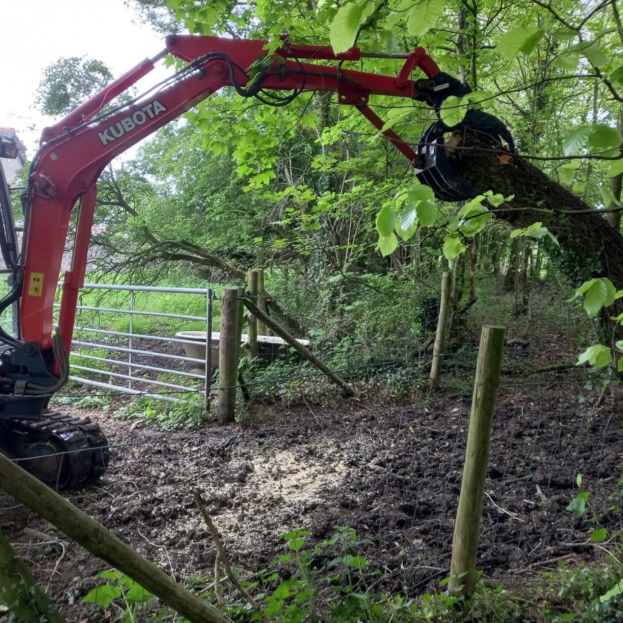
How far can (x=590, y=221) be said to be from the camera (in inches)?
156

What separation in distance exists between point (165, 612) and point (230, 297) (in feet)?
11.8

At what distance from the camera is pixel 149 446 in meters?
5.14

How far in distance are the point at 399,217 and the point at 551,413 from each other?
14.2ft

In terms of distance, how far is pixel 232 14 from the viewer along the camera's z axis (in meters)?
4.41

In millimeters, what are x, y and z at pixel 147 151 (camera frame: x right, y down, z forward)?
(-4950, -4845, 15617)

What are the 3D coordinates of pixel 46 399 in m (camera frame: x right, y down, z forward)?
(-2.33, 0.78, 4.54)

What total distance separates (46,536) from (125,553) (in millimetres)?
2464

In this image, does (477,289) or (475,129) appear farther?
(477,289)

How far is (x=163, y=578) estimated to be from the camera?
55.2 inches

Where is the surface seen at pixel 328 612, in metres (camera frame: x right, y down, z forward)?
(0.07, 1.32, 2.27)

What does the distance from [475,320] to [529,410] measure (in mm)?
2042

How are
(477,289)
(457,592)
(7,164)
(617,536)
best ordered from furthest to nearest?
1. (477,289)
2. (7,164)
3. (617,536)
4. (457,592)

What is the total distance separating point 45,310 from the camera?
421 cm

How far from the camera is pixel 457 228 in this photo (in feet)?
6.76

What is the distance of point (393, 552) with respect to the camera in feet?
9.68

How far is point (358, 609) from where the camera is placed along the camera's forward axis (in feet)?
7.05

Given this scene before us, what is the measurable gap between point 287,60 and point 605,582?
3.88 metres

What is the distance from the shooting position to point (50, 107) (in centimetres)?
1246

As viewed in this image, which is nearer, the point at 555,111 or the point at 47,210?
the point at 47,210

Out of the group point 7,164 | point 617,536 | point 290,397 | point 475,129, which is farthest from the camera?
point 290,397

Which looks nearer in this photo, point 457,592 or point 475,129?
point 457,592

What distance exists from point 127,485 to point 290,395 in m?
2.40
